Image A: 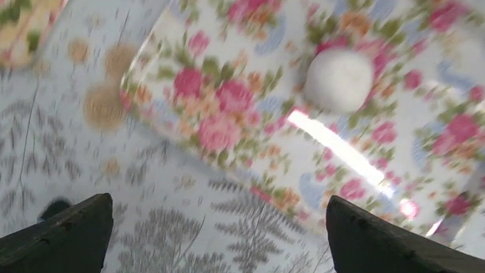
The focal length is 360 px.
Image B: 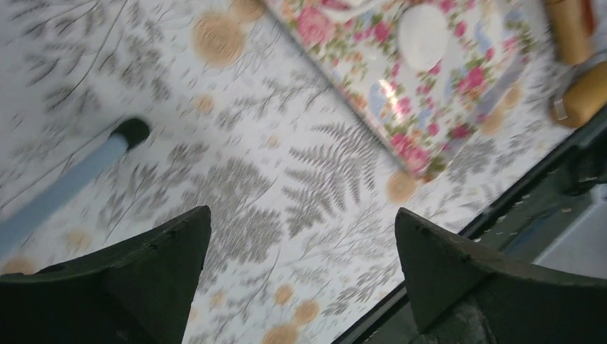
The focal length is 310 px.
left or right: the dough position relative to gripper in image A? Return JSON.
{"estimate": "right"}
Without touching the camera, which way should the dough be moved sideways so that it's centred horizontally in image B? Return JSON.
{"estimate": "left"}
